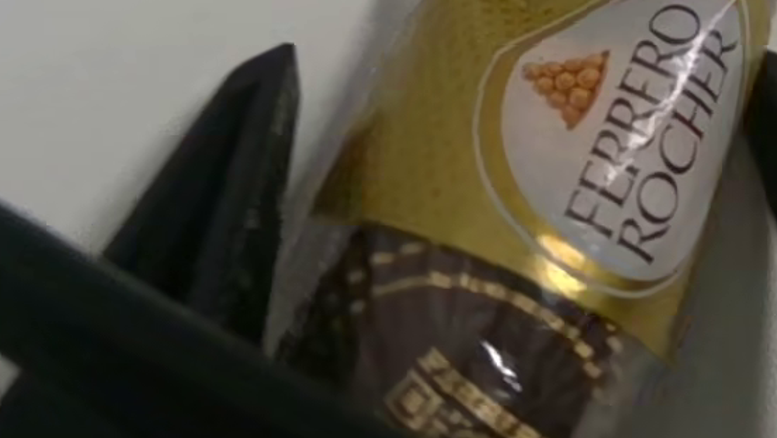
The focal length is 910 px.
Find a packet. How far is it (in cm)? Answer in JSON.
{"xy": [517, 190], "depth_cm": 9.2}
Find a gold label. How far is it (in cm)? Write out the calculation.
Location: (542, 138)
Edges: (409, 38), (719, 167)
Span in the image = sqrt((719 - 409)**2 + (167 - 38)**2) = 336 px
Actual span ~ 3.8 cm
Depth = focal length * actual span / span in the image = 910 * 3.8 / 336 = 10.3 cm
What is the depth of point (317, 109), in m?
0.135
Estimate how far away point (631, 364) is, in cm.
9.3
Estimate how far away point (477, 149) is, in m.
0.095
